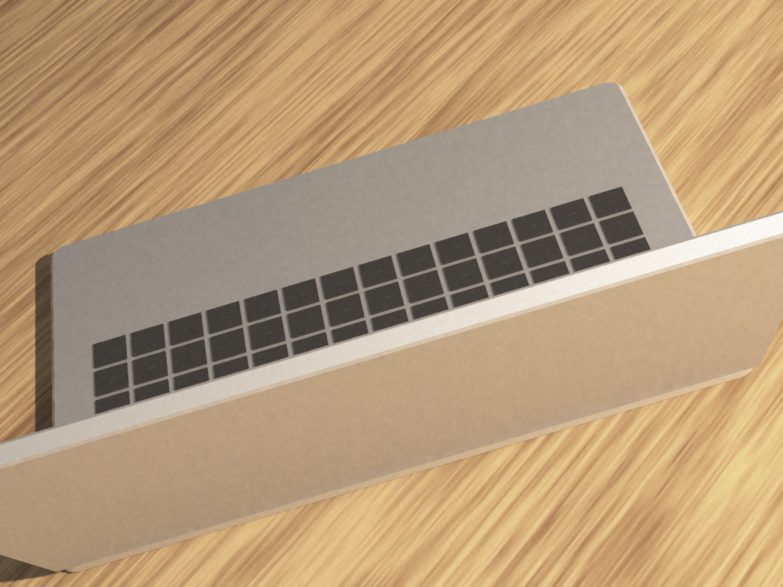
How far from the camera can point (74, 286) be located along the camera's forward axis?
77.7cm

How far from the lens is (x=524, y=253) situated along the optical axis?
715 millimetres

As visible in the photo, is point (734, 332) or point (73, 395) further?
point (73, 395)

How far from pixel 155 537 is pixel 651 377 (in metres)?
0.214

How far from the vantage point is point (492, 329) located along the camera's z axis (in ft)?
1.553

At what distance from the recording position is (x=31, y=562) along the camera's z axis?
24.45 inches

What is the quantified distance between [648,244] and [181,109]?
312 millimetres

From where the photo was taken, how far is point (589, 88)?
0.792 metres

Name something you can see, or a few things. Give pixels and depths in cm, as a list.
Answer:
- laptop (360, 280): 73.0 cm

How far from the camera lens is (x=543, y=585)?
23.60 inches

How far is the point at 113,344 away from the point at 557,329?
0.306 meters

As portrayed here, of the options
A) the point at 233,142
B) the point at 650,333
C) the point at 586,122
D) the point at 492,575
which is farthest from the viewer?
the point at 233,142

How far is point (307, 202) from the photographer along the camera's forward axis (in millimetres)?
781

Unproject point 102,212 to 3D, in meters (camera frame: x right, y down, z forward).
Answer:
(-0.156, -0.044, 0.835)

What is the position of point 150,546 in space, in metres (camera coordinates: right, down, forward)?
(-0.102, 0.107, 0.654)

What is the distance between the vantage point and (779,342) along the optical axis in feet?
2.158

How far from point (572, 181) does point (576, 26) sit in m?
0.144

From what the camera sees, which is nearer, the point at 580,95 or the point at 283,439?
the point at 283,439
